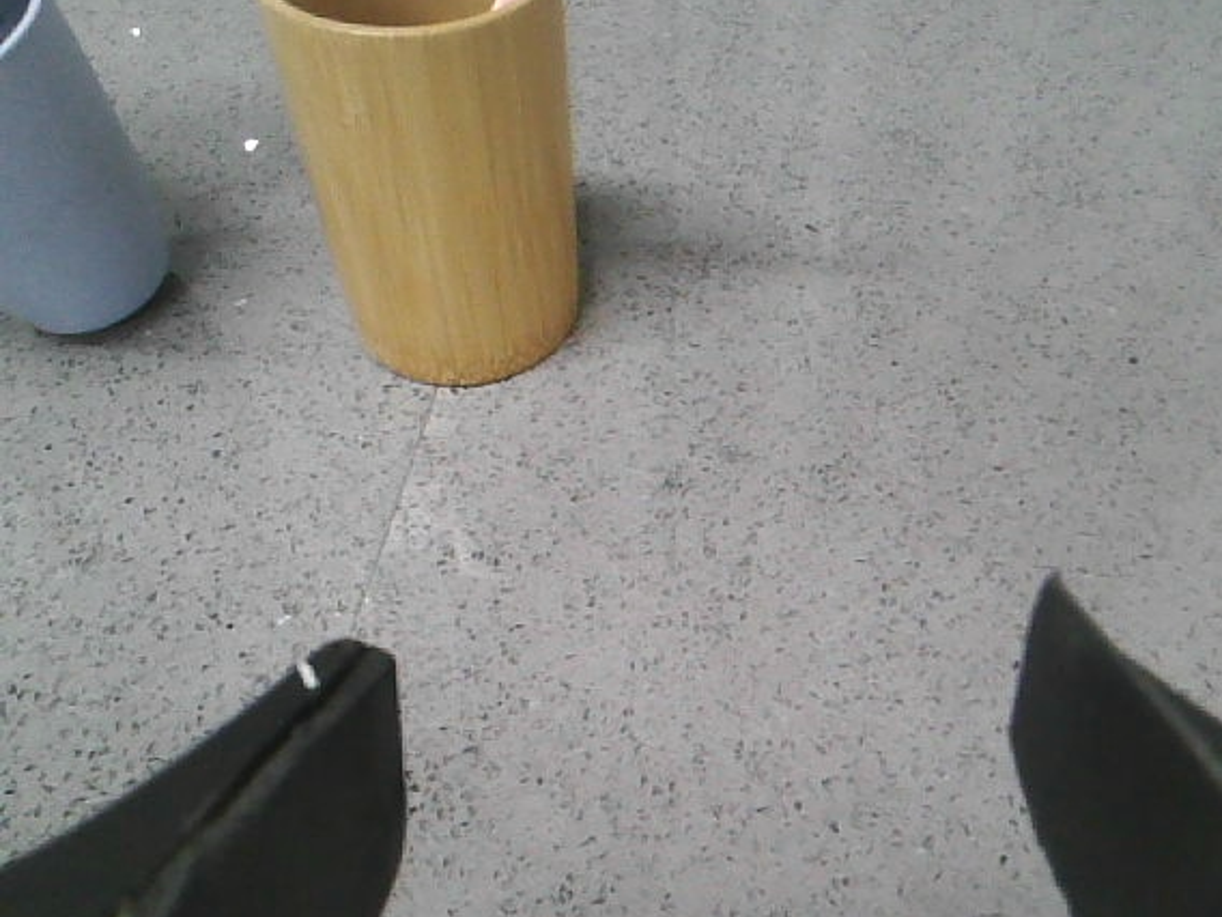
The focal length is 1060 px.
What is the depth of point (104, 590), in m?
0.31
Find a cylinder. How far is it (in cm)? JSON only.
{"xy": [429, 164], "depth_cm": 29.1}
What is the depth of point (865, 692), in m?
0.29
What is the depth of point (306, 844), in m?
0.09
